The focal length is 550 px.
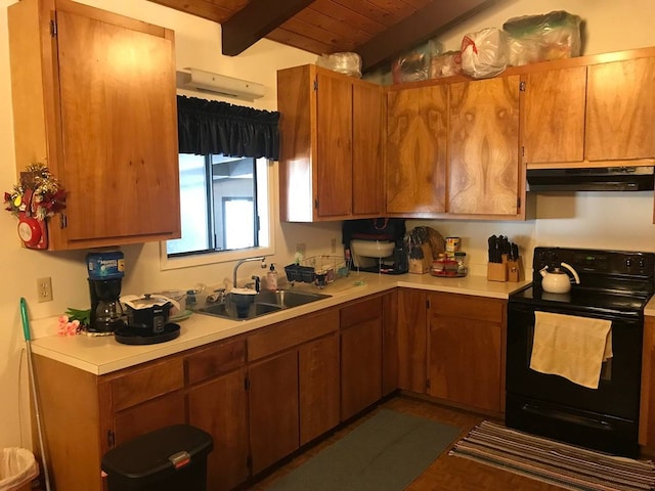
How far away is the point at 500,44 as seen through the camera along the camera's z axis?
347cm

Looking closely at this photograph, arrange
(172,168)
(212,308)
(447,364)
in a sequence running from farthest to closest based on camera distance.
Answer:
(447,364), (212,308), (172,168)

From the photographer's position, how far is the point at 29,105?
2.23 meters

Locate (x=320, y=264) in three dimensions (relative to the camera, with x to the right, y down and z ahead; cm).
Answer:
(-5, 14, 407)

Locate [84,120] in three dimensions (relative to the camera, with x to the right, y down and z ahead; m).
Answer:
(-1.00, -0.52, 2.26)

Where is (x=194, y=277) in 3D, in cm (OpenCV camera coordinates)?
(-77, 19, 316)

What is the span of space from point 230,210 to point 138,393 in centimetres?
155

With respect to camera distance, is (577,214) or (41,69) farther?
(577,214)

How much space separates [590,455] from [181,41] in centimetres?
323

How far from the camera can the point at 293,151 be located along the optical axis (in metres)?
3.54

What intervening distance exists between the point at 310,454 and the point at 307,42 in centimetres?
268

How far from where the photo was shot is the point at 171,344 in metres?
2.32

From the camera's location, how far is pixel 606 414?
3072mm

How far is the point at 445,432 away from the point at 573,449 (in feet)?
2.39

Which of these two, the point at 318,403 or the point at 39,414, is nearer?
the point at 39,414

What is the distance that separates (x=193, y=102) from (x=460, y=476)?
245 centimetres

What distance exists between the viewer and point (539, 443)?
10.5 feet

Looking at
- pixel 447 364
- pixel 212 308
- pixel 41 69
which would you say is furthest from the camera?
pixel 447 364

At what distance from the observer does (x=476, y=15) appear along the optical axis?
3.94 m

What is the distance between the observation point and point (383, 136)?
405 centimetres

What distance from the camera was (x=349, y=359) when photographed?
135 inches

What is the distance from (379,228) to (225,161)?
1318 mm
